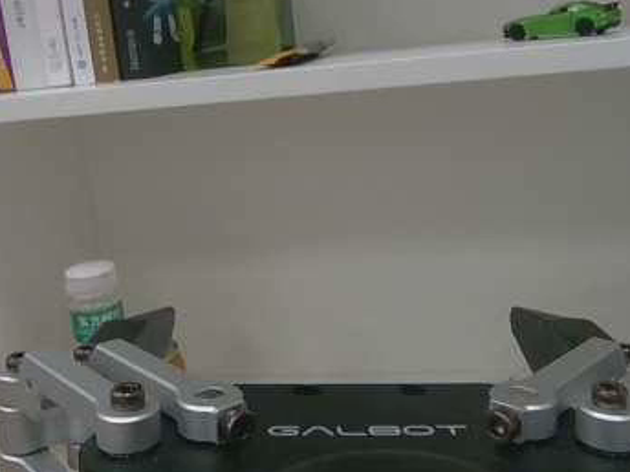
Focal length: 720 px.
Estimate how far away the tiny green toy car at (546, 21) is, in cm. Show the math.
Actual span ≈ 7.8 cm
Edge pixels: (505, 25), (620, 16)
Span in pixels = √((620 − 505)² + (25 − 16)²) = 115 px
Depth = focal length × actual span / span in pixels = 720 × 7.8 / 115 = 48.8 cm
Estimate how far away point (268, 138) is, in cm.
73.3
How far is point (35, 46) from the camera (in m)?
0.560
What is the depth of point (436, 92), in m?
0.697
